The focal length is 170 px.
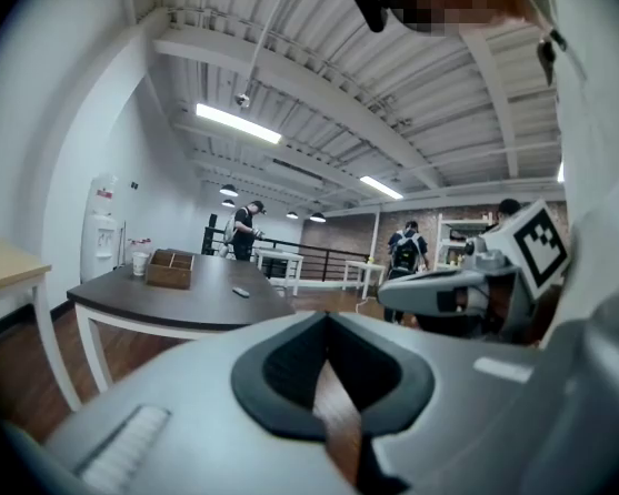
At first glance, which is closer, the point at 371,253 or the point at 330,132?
the point at 330,132

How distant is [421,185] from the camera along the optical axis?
3637 mm

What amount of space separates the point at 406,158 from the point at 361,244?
10.143 ft

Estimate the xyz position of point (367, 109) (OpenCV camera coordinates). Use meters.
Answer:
(0.757, -1.900, 1.766)

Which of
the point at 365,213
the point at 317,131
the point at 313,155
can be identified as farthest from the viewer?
the point at 365,213

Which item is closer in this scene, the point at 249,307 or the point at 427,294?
the point at 427,294

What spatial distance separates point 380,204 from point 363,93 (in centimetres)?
369.8

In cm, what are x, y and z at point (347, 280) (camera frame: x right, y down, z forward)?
(108.0, 96.1, 472.7)

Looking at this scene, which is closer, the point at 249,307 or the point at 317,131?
the point at 249,307

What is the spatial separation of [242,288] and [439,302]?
0.873 metres

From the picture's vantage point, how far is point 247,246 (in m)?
2.445

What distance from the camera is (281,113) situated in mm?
2256

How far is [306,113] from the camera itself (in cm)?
217.1

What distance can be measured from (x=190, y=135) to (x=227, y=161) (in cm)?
130.2

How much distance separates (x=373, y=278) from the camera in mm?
4590

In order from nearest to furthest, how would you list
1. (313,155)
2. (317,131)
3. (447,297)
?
(447,297)
(317,131)
(313,155)

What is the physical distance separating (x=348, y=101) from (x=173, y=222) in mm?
5014

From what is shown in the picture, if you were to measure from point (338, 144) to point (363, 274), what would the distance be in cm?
359.3

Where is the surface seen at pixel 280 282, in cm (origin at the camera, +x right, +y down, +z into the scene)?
(-67.3, 81.4, 386.8)

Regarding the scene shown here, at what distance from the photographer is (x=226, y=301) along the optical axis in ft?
2.129

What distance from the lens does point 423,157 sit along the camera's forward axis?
248.6cm

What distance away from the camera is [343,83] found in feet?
4.818

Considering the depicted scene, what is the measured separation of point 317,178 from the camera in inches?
165.34
